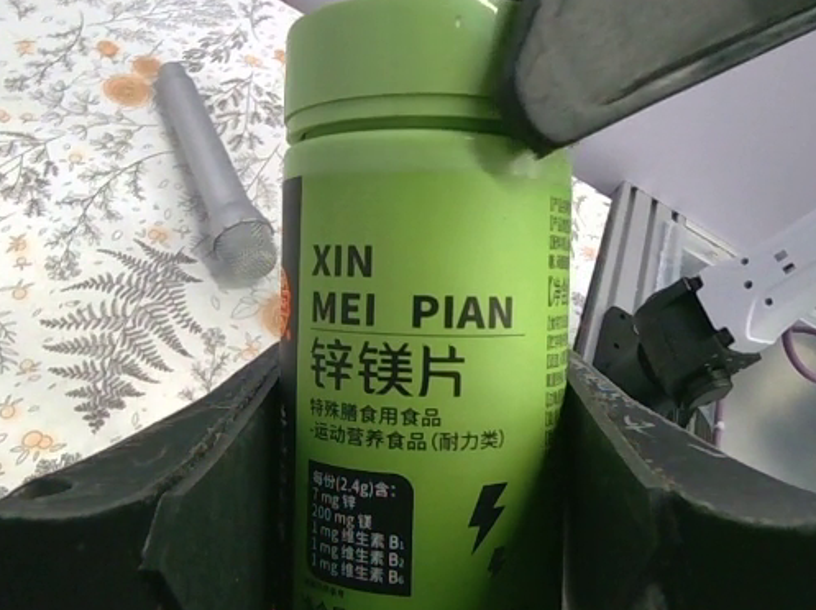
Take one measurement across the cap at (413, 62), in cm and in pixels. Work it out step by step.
Actual span ≈ 3.3 cm
Edge pixels: (286, 70), (500, 58)
Span in the image = sqrt((500 - 286)^2 + (70 - 58)^2) = 214 px
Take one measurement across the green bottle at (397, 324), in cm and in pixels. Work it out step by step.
Actual span ≈ 4.4 cm
Edge pixels: (285, 323), (567, 327)
Span in the image = sqrt((567 - 285)^2 + (327 - 323)^2) = 282 px
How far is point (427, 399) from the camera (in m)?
0.099
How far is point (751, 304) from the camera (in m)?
0.496
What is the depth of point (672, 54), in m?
0.103
